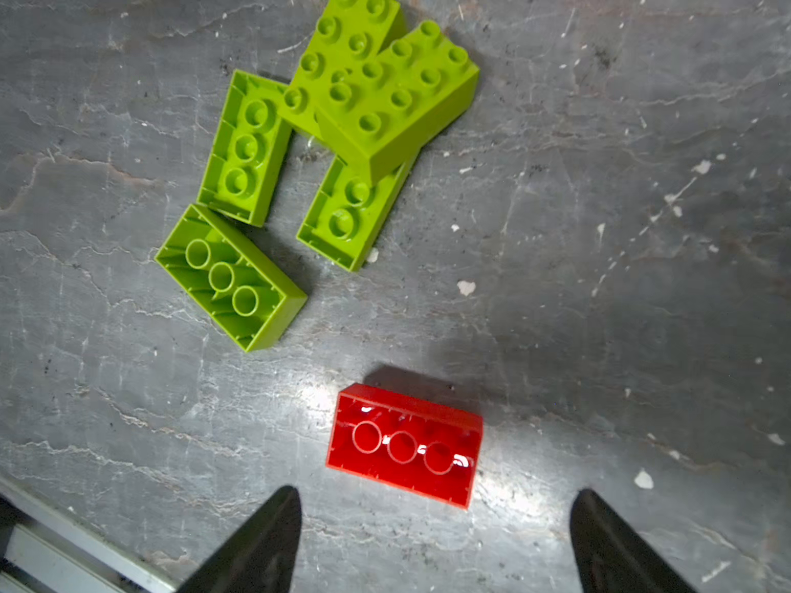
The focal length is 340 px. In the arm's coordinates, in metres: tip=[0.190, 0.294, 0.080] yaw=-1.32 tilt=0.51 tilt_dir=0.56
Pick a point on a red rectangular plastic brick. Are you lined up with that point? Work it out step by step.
Red rectangular plastic brick: pixel (405, 442)
Going straight down, the gripper lands at: (452, 440)
Gap right in the picture ≈ -0.021 m
Gap up in the picture ≈ -0.002 m
Picture right, in the arm's axes = (cos(yaw), sin(yaw)) = (cos(-1.32), sin(-1.32)) = (0.248, -0.969)
Picture up, in the arm's axes = (-sin(yaw), cos(yaw)) = (0.969, 0.248)
Move = gap right × picture right + gap up × picture up = -0.021 × (0.248, -0.969) + (-0.002) × (0.969, 0.248) = (-0.007, 0.020) m
Goal = tip + move = (0.190, 0.294) + (-0.007, 0.020) = (0.183, 0.314) m
Length of the move = √((-0.007)² + 0.020²) = 0.021 m
Lined up (within 0.02 m)? 0.021 ≥ 0.02, so no
